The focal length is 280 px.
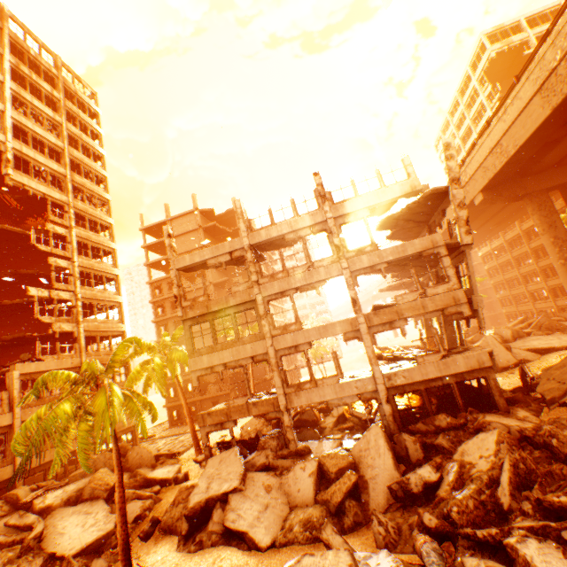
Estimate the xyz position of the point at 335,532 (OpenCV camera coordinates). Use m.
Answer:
(1.49, 7.12, 8.12)

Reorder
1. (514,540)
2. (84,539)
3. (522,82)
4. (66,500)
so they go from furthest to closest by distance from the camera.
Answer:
(522,82), (66,500), (84,539), (514,540)

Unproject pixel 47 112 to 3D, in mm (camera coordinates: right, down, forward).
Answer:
(-22603, -16327, 27141)

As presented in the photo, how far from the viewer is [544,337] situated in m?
25.2

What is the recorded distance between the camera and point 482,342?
2433 centimetres

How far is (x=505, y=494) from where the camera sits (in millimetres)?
7559

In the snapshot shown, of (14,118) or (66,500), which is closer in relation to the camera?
(66,500)

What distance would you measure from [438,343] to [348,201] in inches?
339

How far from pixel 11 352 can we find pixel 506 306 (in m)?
74.0

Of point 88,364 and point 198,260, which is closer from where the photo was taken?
point 88,364

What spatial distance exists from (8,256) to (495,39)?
68602 millimetres

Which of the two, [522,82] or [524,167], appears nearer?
[522,82]

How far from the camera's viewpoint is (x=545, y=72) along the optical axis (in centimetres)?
1579

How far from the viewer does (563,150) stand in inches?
859

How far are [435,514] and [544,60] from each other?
22.7 meters

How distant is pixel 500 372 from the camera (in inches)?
858

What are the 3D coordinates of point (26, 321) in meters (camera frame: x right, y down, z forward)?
(-26.20, 3.83, 28.86)

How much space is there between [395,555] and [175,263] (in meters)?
16.4

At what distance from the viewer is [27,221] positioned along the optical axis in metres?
28.0

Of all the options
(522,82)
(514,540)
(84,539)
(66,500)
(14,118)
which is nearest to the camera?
(514,540)

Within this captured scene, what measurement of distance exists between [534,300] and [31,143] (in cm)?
6833

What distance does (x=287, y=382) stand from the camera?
15039 mm

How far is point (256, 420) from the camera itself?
21.7m
